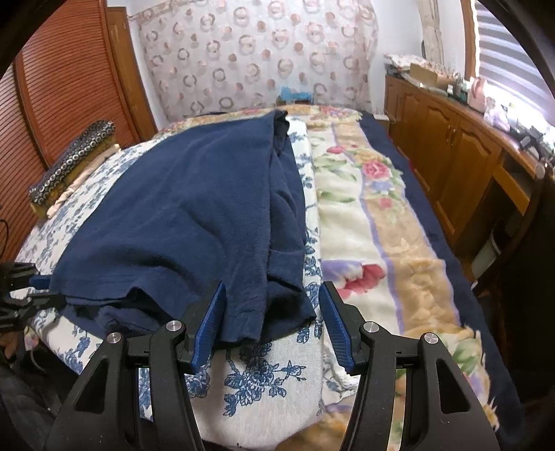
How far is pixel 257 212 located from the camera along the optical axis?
0.14 m

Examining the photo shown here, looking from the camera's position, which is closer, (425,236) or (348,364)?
(348,364)

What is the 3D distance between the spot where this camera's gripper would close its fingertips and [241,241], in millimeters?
36

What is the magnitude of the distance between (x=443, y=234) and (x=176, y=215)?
655 millimetres

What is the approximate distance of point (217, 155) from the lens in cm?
21.1

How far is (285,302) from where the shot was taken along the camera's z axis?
0.394 feet

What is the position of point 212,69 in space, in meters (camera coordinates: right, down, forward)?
(-0.566, -1.522, 1.560)

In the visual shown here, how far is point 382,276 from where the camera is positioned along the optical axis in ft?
1.29

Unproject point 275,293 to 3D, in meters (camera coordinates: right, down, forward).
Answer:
(0.002, 0.035, 0.114)

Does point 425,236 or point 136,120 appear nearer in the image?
point 425,236

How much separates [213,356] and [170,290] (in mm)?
49

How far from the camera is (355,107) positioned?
1.67 meters

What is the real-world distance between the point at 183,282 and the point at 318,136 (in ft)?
3.10

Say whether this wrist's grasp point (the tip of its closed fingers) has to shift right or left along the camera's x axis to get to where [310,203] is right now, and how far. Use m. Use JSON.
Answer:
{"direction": "right", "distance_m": 0.034}

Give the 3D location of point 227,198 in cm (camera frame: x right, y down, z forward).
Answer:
(-3.3, -2.4, 16.0)

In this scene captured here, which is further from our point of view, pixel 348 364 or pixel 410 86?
pixel 410 86

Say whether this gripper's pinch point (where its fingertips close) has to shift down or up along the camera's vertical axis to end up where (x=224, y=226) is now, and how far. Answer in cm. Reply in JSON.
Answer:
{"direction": "up", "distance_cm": 3.9}

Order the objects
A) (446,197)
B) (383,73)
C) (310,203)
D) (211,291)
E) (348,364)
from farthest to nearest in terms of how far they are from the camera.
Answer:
(383,73) → (446,197) → (310,203) → (211,291) → (348,364)

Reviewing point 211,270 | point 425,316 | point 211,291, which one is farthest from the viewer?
point 425,316

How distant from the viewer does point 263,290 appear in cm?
10.6

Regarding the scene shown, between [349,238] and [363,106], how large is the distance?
1811mm

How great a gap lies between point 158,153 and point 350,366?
340 mm

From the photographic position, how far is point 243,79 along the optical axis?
5.385ft

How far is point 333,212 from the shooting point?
54.0cm

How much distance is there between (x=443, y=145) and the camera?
85.3 cm

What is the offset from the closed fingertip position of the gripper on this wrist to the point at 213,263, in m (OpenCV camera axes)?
(-0.038, -0.015, 0.003)

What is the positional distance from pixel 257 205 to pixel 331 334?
0.10 m
